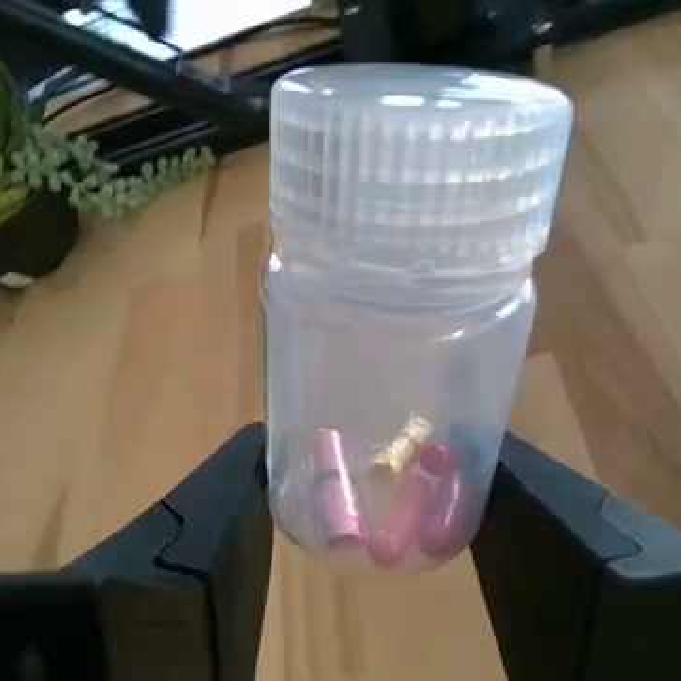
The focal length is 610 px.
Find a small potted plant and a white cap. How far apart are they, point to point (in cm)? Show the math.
Small potted plant: pixel (19, 178), depth ≈ 37.2 cm
White cap: pixel (419, 150), depth ≈ 6.5 cm
Gap across the image ≈ 20.4 cm
Depth gap = 37.2 − 6.5 = 30.7 cm
Distance = √(gap across the image² + depth gap²) = √(20.4² + 30.7²) = 36.9 cm
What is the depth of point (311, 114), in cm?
6.8
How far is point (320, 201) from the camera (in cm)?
7.0
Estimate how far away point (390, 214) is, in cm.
6.8
